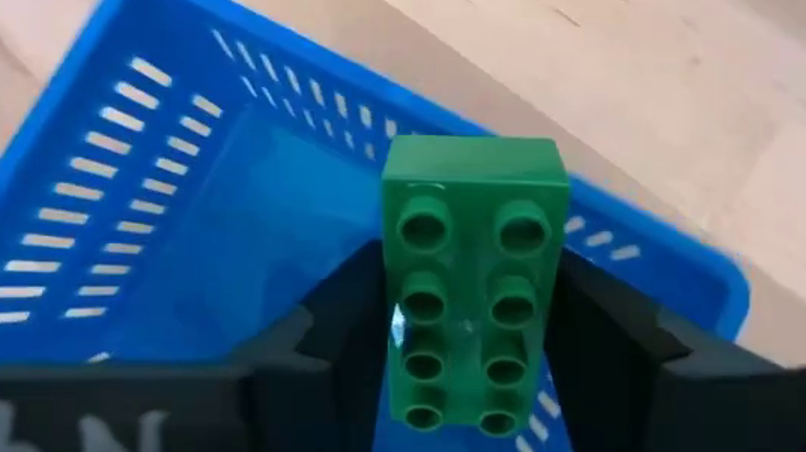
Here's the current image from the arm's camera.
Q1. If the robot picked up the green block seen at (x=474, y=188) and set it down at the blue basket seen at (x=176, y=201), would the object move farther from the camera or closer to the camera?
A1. farther

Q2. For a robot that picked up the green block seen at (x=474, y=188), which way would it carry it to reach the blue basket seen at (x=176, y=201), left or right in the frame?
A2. left

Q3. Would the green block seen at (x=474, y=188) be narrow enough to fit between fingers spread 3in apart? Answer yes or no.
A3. yes

